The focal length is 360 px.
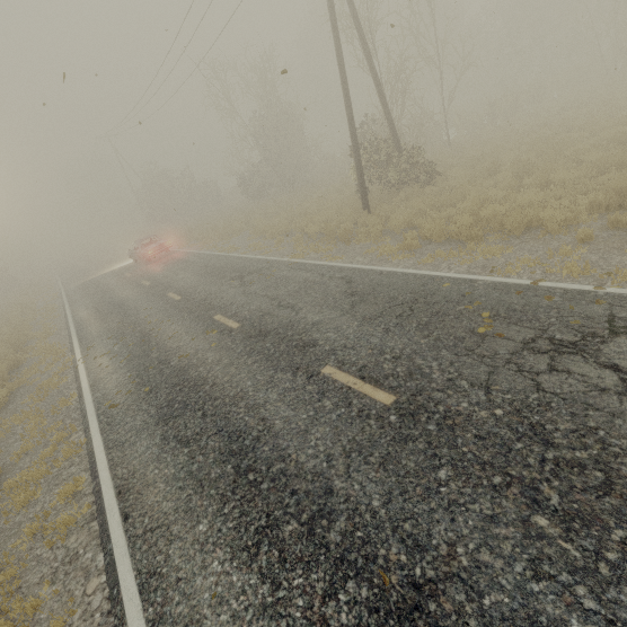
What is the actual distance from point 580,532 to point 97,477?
21.0 feet

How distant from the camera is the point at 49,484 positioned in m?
6.37

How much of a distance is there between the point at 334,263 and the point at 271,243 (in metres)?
6.72

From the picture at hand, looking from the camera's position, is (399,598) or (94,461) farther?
(94,461)

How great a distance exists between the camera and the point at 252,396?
6.13 meters

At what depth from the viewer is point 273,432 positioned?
520cm

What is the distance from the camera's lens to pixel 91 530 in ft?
16.5

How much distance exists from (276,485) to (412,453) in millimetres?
1647

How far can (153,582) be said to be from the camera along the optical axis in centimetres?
394

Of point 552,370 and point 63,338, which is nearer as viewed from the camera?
point 552,370

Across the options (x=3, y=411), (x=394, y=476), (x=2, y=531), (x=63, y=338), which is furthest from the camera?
(x=63, y=338)

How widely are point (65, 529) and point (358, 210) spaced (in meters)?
13.8

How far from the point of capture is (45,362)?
12666 millimetres

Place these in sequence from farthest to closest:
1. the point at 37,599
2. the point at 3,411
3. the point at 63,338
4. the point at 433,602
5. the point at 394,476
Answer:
1. the point at 63,338
2. the point at 3,411
3. the point at 37,599
4. the point at 394,476
5. the point at 433,602

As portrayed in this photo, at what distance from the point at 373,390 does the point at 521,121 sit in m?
22.4

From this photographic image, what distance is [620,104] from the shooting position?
613 inches

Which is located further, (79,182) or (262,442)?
(79,182)

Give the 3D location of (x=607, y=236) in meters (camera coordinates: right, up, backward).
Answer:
(5.79, 1.54, -7.30)

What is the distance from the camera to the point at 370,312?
728 cm

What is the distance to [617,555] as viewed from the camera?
282 centimetres

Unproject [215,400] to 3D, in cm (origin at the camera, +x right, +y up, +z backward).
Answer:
(-175, -154, -640)

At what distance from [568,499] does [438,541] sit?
1175 millimetres
